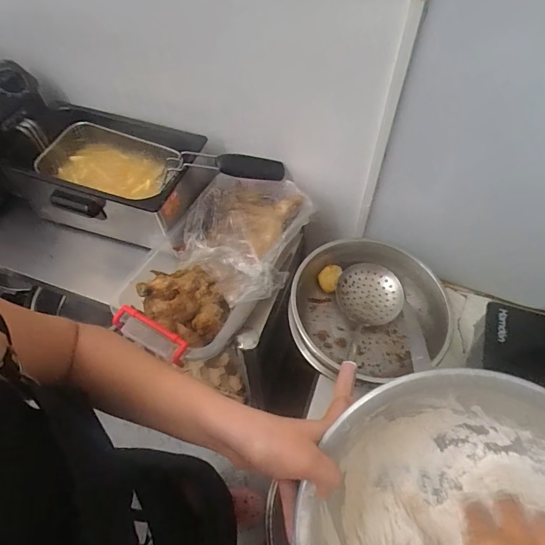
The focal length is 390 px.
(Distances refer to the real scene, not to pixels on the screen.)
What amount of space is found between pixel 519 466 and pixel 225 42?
0.513 metres

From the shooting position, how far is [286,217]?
2.070 ft

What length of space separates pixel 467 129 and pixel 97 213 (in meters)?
0.596

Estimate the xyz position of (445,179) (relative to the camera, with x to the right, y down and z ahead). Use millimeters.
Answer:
(309, -165, 694)

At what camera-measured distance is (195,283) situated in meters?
0.547

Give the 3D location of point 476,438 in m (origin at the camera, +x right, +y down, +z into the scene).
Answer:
(0.200, 0.163, 0.384)

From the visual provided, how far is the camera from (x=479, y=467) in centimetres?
37.9

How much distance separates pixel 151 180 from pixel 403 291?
477 mm

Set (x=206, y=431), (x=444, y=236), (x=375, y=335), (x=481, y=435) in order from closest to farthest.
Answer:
(x=206, y=431), (x=481, y=435), (x=375, y=335), (x=444, y=236)

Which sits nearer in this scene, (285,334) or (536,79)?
(536,79)

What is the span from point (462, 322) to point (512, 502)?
478 mm

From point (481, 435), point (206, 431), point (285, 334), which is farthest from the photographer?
point (285, 334)

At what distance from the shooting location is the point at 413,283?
2.225ft

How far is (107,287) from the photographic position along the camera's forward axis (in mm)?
734

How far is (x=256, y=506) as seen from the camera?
3.686 feet

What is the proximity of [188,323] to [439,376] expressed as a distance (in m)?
0.360

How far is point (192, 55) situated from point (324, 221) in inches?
14.33

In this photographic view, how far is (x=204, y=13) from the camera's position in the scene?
35.2cm

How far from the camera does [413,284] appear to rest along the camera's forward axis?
0.679 m

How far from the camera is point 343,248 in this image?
2.253 ft

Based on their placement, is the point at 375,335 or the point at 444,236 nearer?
the point at 375,335

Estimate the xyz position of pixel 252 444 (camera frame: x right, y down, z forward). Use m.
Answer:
(-0.015, 0.127, 0.288)

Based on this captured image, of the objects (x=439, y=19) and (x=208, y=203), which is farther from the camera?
(x=208, y=203)
